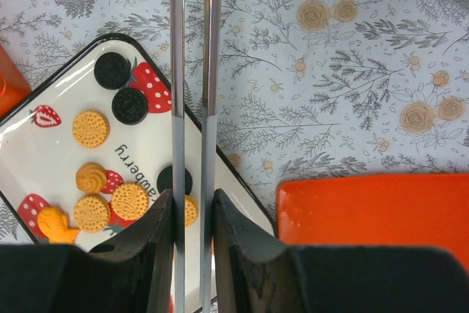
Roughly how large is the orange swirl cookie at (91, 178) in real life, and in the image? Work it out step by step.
Physical size: about 4.0 cm
Opposite edges: (91, 162), (91, 193)
Size in the image = 193 - 162 = 31 px
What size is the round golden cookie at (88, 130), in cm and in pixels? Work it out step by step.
Physical size: about 4.9 cm
Opposite edges: (77, 142), (103, 115)
Size in the image = sqrt((103 - 77)^2 + (142 - 115)^2) = 37 px
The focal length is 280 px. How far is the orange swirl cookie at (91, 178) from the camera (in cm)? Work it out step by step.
Distance from the camera = focal length * physical size / size in the image = 280 * 4.0 / 31 = 36.1 cm
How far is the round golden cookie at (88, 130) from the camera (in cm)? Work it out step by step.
Distance from the camera = focal length * physical size / size in the image = 280 * 4.9 / 37 = 37.1 cm
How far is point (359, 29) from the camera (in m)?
0.350
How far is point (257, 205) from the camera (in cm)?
35.9
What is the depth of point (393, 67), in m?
0.348
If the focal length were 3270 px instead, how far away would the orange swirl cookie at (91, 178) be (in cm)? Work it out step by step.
Distance from the camera = focal length * physical size / size in the image = 3270 * 4.0 / 31 = 421.9 cm
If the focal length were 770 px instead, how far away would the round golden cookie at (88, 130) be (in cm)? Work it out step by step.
Distance from the camera = focal length * physical size / size in the image = 770 * 4.9 / 37 = 102.0 cm
